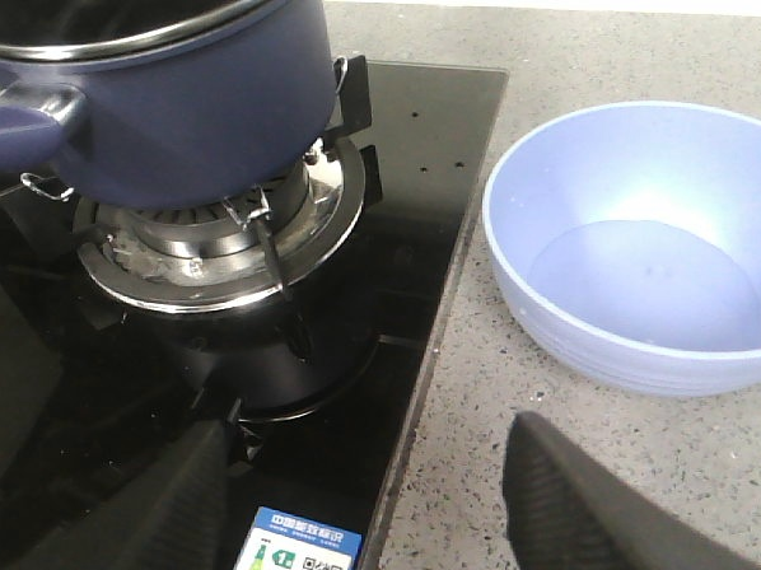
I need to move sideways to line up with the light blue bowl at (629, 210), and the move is 139 mm to the right.
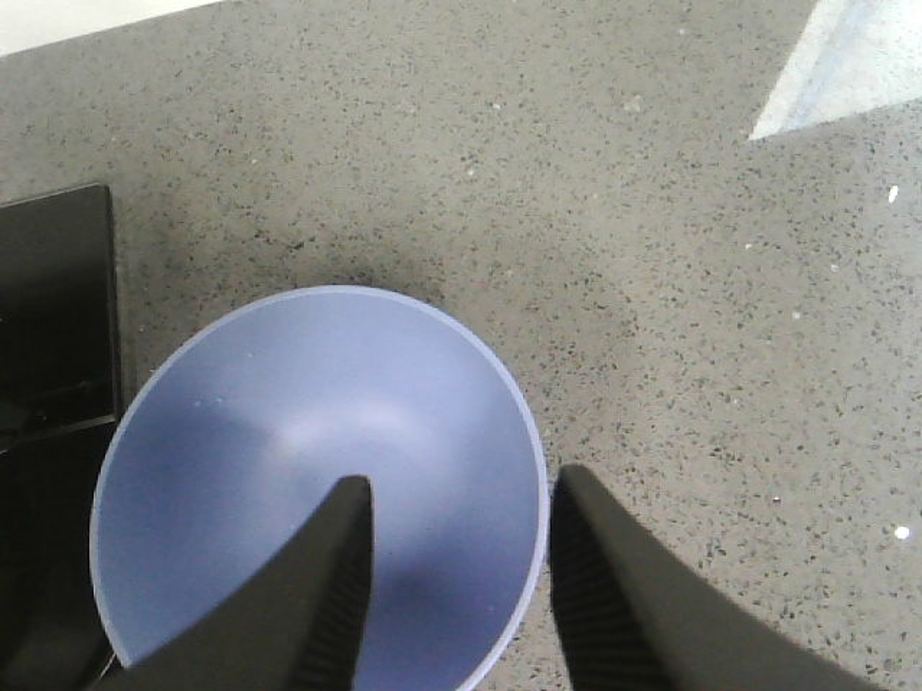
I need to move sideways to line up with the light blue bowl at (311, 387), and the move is 63 mm to the left.
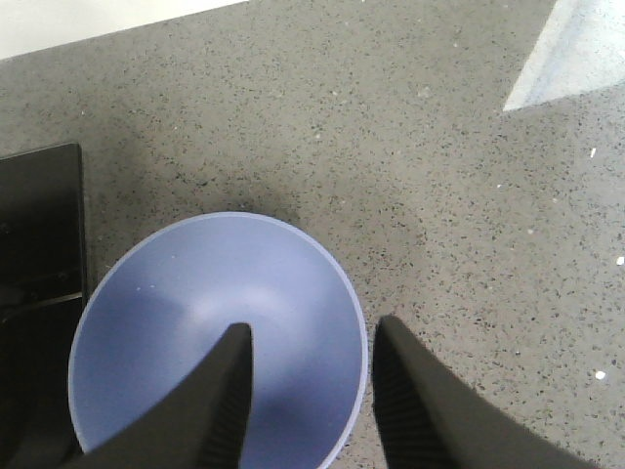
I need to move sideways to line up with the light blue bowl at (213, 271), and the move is 63 mm to the left.
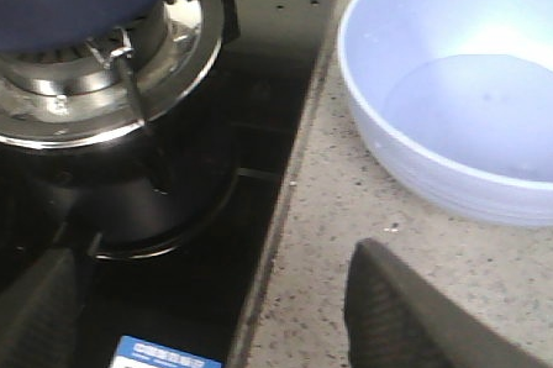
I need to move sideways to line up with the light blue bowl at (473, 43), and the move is 142 mm to the right.
